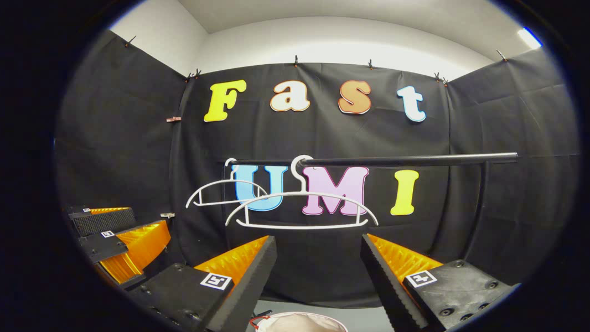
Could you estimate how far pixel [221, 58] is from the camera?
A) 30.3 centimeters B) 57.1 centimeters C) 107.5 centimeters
C

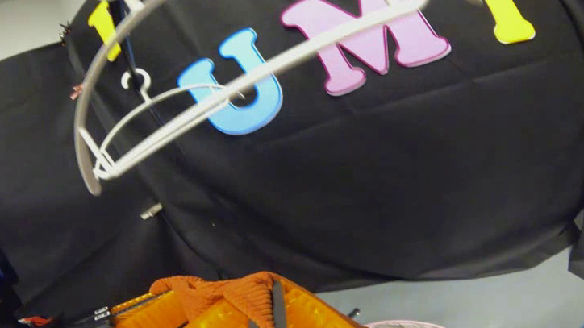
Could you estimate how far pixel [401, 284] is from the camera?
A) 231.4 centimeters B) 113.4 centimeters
B

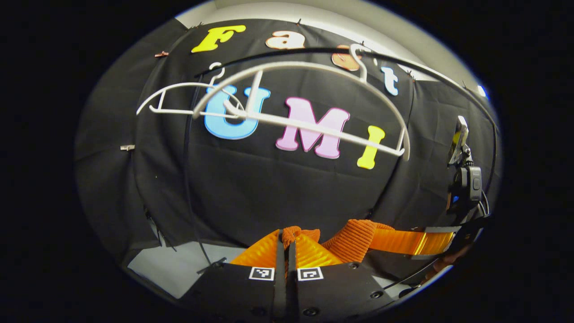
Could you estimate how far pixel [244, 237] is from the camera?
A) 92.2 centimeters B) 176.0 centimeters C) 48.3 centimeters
A

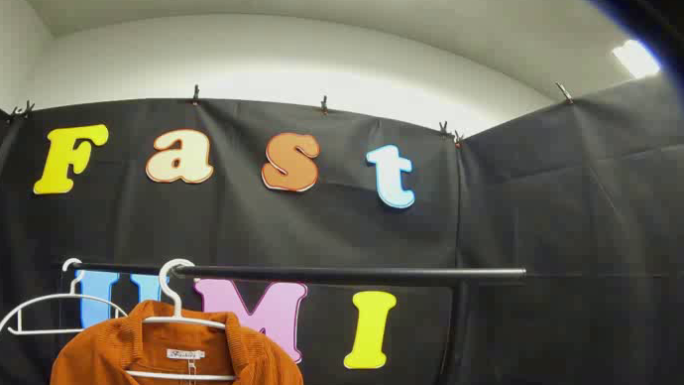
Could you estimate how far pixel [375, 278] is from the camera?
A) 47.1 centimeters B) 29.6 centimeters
B

